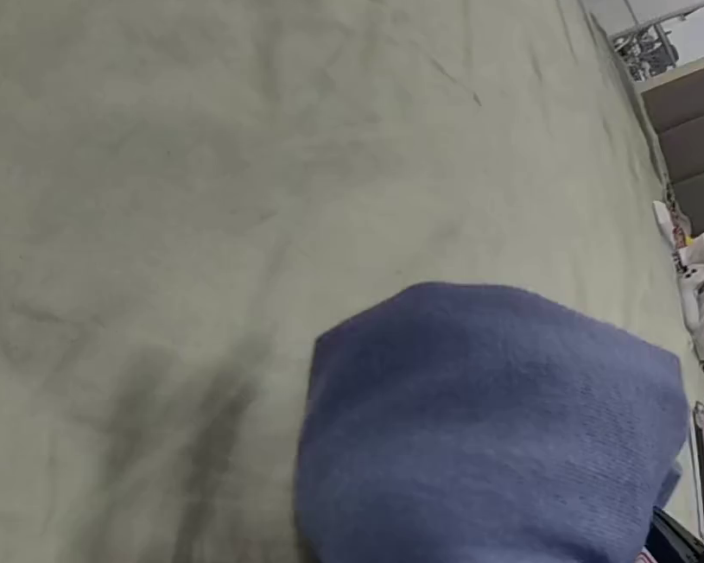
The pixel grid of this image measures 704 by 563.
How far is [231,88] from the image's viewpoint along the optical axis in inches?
5.11

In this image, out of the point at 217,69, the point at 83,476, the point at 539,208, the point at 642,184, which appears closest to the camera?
the point at 83,476

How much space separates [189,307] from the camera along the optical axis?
105 mm

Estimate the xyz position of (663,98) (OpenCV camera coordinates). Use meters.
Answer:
(0.758, -0.507, 1.031)

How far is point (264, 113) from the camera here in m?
0.137

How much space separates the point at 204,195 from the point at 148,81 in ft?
0.107

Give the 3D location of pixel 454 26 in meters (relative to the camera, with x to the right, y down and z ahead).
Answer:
(0.052, -0.154, 0.267)

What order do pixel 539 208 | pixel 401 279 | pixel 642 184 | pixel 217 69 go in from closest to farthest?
pixel 217 69
pixel 401 279
pixel 539 208
pixel 642 184

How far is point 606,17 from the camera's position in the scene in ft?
8.024

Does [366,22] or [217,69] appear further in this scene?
[366,22]

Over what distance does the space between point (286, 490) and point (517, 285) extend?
156 mm

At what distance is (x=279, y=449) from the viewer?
0.109 meters

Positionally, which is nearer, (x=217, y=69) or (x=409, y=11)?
(x=217, y=69)

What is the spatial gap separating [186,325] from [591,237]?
12.87 inches

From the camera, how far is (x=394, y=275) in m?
0.157

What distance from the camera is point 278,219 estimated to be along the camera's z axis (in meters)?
0.130

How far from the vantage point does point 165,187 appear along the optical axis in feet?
0.356

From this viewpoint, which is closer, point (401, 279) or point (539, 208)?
point (401, 279)

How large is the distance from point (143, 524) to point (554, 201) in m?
0.295

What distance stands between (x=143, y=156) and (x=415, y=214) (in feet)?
0.326

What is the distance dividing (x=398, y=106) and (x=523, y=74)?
0.210 metres

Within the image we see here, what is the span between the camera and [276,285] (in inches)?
4.85

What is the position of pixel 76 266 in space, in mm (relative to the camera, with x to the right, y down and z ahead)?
(-55, -4, 89)
